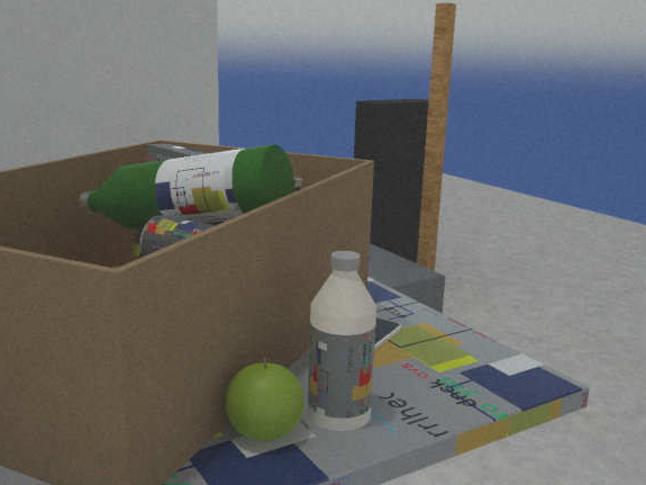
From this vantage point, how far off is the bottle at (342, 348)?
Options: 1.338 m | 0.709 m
0.709 m
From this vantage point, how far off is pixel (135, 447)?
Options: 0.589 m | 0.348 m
0.589 m
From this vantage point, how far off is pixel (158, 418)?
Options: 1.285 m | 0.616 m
0.616 m
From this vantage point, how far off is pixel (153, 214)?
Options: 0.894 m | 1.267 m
0.894 m
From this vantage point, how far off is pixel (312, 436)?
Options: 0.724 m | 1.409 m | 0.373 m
0.724 m
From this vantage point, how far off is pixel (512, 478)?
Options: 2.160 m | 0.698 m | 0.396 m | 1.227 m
2.160 m
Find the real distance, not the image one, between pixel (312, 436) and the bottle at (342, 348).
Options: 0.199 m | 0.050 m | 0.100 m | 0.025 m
0.100 m
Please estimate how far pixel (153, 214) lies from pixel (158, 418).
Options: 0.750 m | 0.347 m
0.347 m
